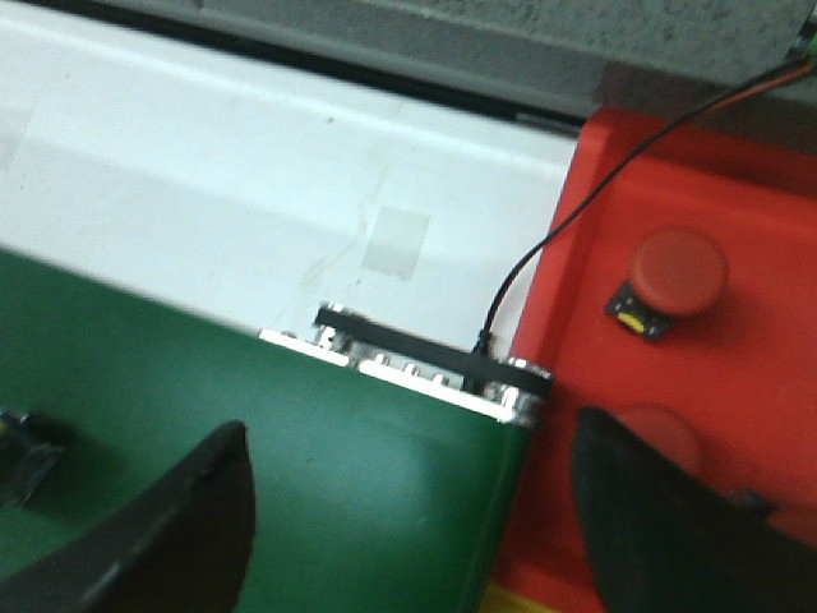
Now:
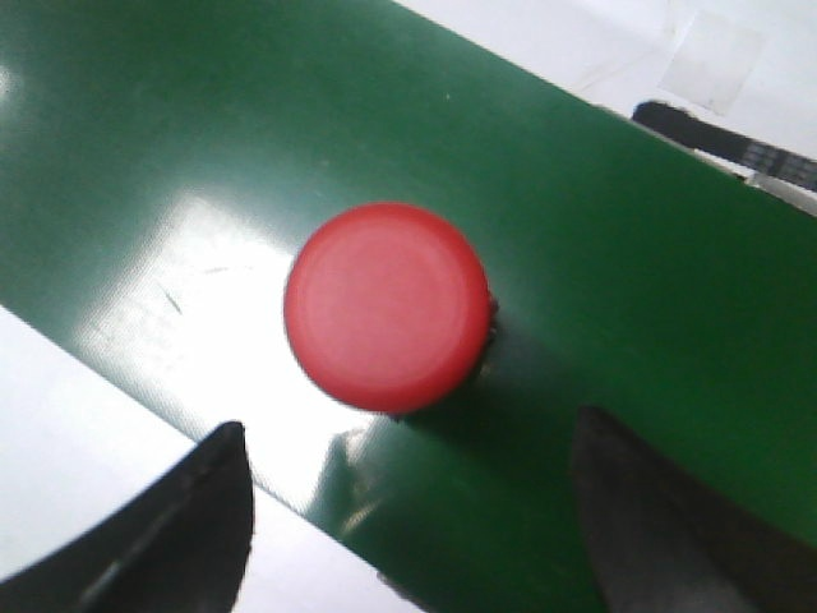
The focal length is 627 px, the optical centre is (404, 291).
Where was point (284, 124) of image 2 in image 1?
[59, 389]
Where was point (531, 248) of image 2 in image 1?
hidden
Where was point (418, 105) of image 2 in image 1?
[143, 358]
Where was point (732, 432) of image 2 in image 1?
[362, 547]
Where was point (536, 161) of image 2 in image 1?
[222, 382]
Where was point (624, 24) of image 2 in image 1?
[331, 227]
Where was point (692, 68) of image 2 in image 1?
[382, 250]
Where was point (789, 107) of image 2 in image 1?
[453, 265]
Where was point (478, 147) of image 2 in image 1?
[184, 380]
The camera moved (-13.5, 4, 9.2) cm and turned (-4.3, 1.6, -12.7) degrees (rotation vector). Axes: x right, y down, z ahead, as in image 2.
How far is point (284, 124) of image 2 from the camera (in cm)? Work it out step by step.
Same point in image 1: (59, 389)
Lens distortion: small
With the camera's turn undone = (59, 389) rotated by (4.3, -1.6, 12.7) degrees = (29, 262)
Shift in x = 29 − 284 = -255 px
Pixels from centre = 29 − 404 = -375 px
Depth = (focal length × move right − pixels from centre × move ahead) / shift = (627 × (-13.5) − (-375) × 9.2) / (-255) = (-8464.5 − (-3450)) / (-255) = -5014.5 / (-255) = 19.7 cm
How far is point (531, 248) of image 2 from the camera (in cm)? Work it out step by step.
Same point in image 1: hidden, so can't triangulate
Estimated depth ≈ 18.8 cm
